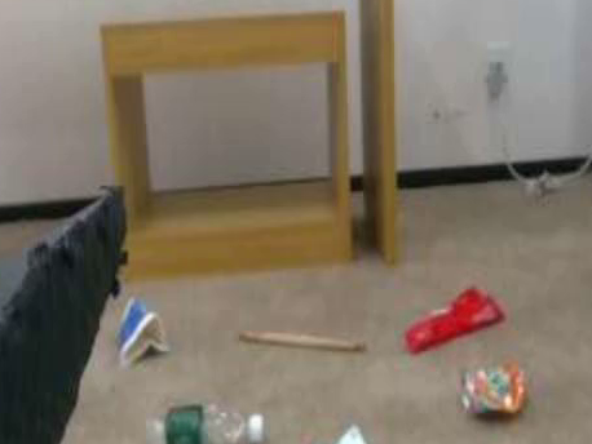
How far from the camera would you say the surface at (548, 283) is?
142 cm
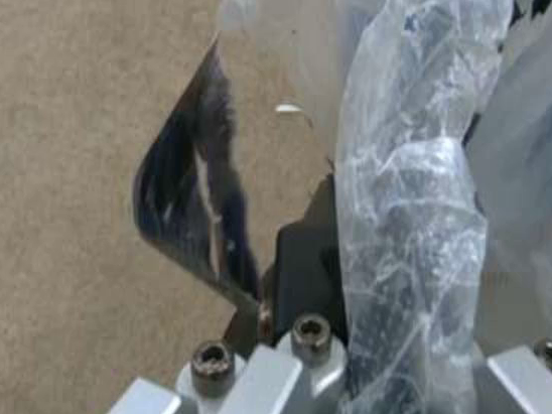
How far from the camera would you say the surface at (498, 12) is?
10 cm
